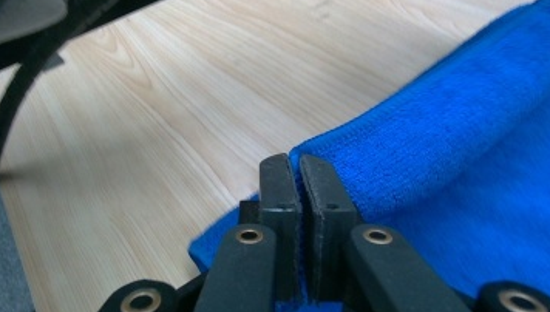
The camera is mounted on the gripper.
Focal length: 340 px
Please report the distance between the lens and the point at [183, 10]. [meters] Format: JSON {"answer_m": 0.363}
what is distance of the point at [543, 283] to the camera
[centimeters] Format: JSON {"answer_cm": 13.8}
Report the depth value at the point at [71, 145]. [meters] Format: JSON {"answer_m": 0.242}
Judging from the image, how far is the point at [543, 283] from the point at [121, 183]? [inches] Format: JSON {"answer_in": 8.9}
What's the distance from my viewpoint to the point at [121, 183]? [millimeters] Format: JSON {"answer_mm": 215}
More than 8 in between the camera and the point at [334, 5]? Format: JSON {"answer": true}
